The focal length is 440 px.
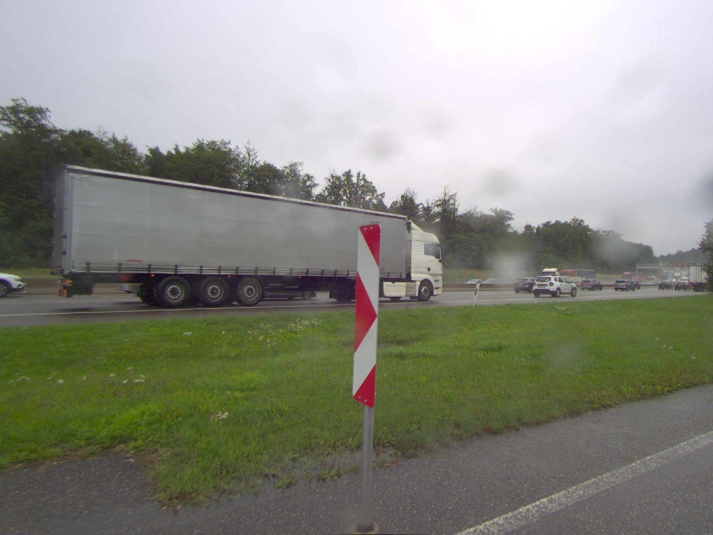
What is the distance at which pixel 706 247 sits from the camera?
19.4 metres

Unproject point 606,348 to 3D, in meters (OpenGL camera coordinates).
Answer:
(4.34, -1.36, -7.36)

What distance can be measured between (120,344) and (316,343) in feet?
11.9

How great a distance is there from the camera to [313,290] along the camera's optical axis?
17.9m

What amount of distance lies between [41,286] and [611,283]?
6808cm

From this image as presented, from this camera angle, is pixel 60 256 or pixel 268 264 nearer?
pixel 60 256

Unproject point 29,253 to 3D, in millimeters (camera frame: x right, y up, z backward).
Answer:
(-8739, 369, -12329)

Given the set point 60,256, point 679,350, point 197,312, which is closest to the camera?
point 679,350

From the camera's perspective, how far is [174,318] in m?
10.1

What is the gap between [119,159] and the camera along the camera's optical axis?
79346mm

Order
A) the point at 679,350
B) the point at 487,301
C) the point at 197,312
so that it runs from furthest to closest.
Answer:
1. the point at 487,301
2. the point at 197,312
3. the point at 679,350

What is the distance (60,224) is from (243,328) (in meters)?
6.81

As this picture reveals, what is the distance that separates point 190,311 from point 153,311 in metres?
0.89

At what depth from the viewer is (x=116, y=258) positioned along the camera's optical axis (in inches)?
535

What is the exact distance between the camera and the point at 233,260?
15.9m

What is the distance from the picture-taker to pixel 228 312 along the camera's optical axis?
442 inches

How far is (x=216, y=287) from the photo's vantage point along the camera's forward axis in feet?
50.8

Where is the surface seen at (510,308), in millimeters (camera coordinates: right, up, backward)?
(5995, -1520, -16688)

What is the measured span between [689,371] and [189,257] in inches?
540

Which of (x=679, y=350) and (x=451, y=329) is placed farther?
(x=451, y=329)

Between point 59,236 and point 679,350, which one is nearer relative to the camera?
point 679,350

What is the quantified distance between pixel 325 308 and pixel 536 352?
7.30 m

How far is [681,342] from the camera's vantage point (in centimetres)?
795
